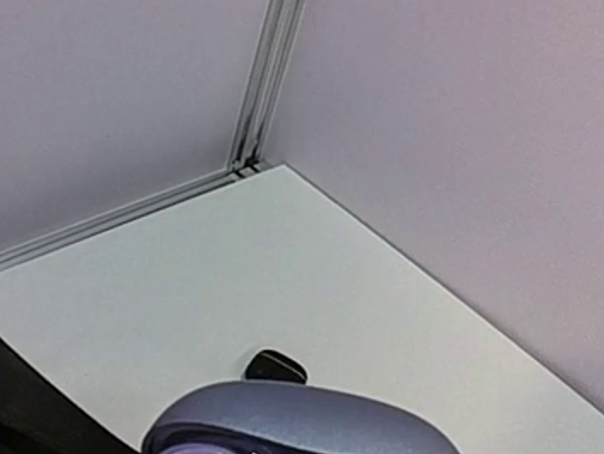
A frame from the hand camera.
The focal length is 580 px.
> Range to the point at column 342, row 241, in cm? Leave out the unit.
71.7
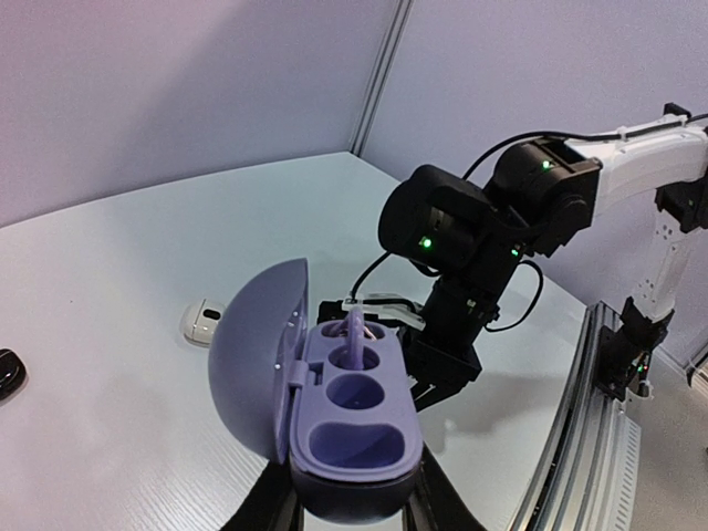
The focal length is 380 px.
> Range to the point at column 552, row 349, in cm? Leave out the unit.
54.2
